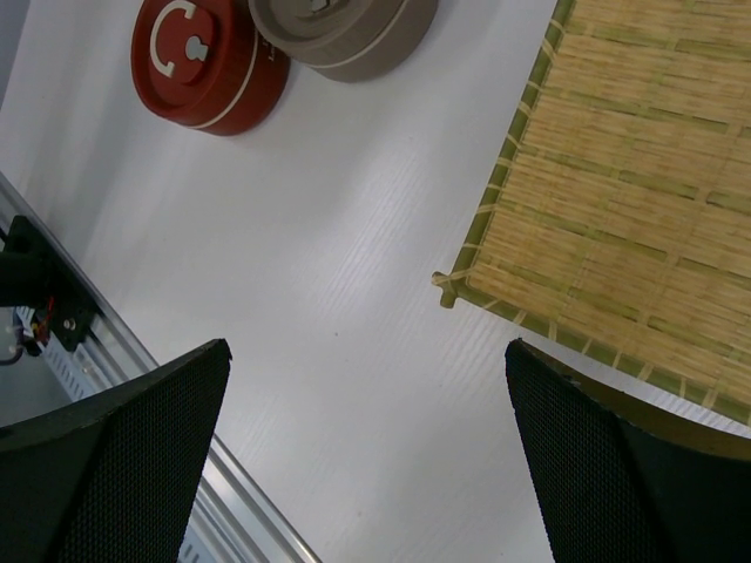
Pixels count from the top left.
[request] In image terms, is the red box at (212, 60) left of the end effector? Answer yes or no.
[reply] Yes.
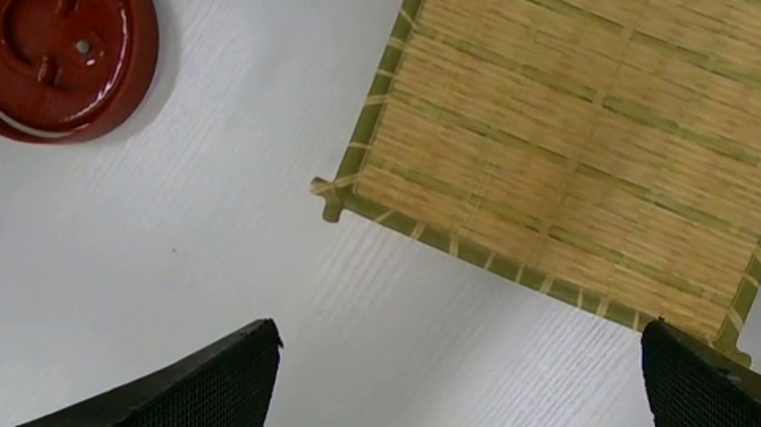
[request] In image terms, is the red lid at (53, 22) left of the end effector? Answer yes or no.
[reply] Yes.
